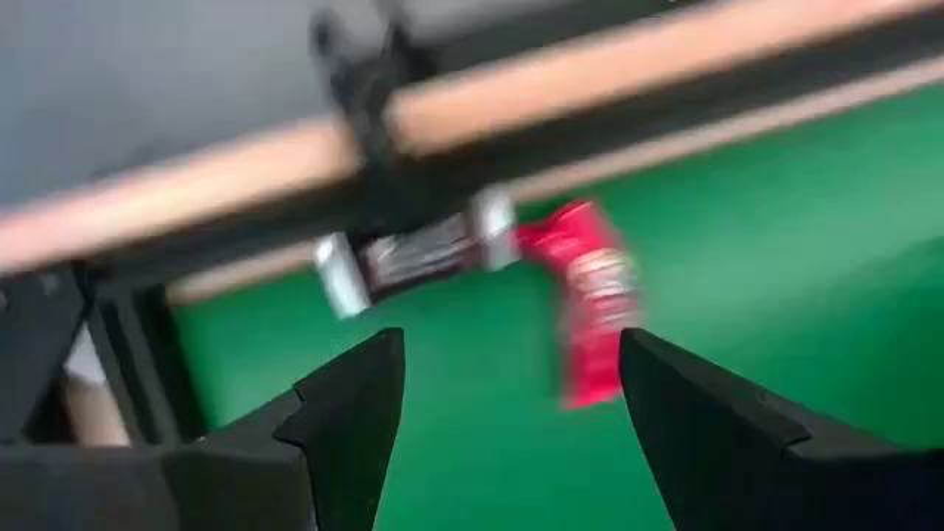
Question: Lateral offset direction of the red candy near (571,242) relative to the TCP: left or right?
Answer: right

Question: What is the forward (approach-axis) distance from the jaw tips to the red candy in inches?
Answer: 3.3

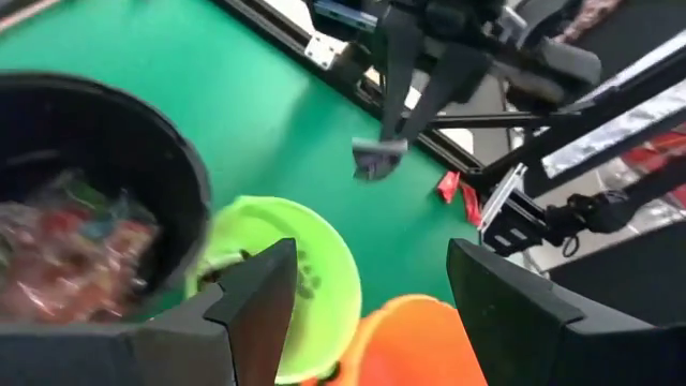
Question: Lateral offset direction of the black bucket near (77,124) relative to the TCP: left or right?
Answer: left

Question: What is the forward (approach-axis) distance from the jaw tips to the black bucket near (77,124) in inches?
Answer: 6.8

